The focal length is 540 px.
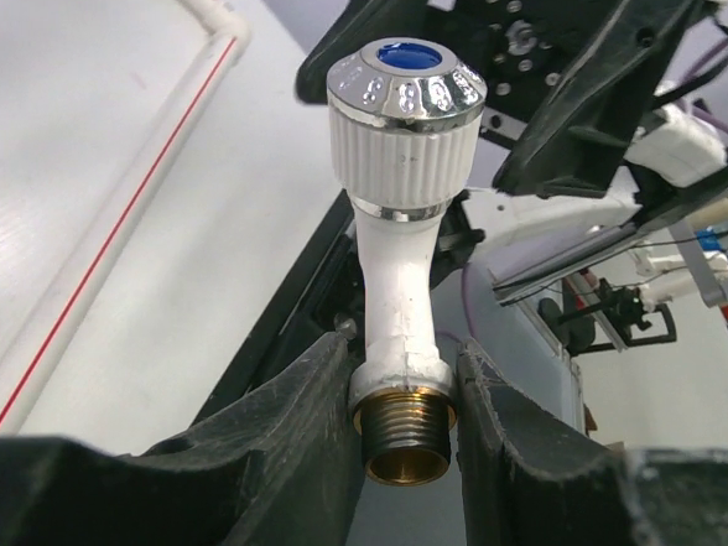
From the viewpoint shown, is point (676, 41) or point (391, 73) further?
point (676, 41)

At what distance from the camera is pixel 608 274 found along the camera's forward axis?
1.46 metres

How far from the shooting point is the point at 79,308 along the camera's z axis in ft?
1.22

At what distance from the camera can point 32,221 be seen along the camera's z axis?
1.232 ft

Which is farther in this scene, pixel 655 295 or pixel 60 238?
pixel 655 295

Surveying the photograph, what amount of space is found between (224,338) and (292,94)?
36.3 centimetres

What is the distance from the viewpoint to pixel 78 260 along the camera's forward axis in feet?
1.26

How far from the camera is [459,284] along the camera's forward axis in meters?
0.80

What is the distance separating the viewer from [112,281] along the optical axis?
398mm

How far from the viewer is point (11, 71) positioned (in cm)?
41.4

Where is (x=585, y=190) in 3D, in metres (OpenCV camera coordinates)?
(0.090, -0.034, 0.211)

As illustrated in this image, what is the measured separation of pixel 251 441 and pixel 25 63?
1.487 feet

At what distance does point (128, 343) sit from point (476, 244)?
301 mm

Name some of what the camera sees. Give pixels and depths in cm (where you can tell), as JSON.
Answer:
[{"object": "faucet", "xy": [404, 167], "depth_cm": 12.6}, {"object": "brass thread", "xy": [406, 438]}]

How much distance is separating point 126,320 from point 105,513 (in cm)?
39.1

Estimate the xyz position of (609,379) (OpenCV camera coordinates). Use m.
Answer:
(1.369, 0.593, 2.842)

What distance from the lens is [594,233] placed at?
0.83 m

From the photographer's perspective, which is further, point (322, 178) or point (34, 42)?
point (322, 178)
